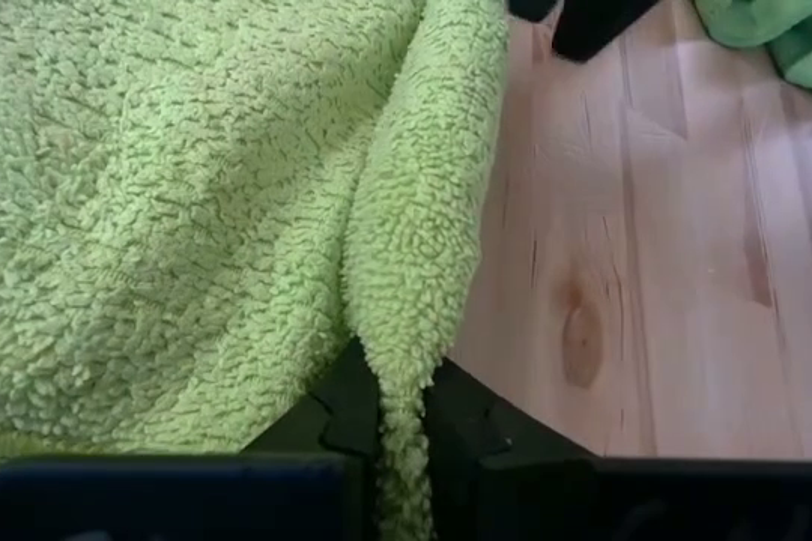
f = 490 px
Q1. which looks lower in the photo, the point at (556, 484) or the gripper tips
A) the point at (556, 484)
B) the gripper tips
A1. A)

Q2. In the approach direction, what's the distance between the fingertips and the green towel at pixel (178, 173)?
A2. 1.0 cm

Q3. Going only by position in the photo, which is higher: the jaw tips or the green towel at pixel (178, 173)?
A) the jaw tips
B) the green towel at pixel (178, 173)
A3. B)

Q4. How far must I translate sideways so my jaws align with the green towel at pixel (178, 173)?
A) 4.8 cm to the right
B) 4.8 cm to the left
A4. B)

